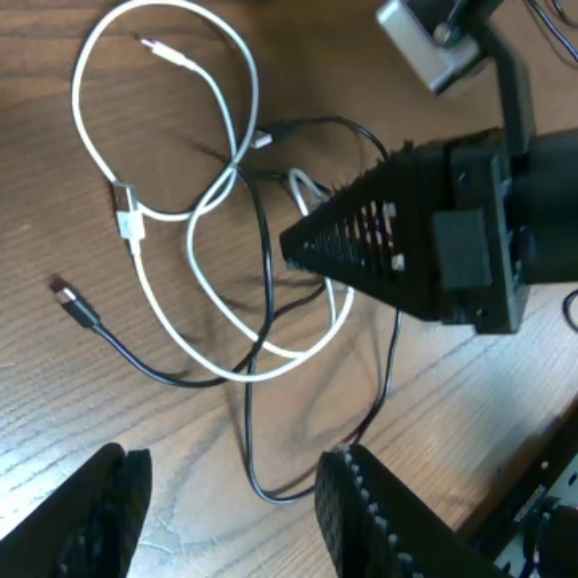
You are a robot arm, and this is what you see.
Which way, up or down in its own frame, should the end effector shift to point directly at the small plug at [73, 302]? The gripper should go down.
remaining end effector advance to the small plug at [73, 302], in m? Around 0.143 meters forward.
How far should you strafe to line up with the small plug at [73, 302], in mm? Around 74 millimeters to the left.
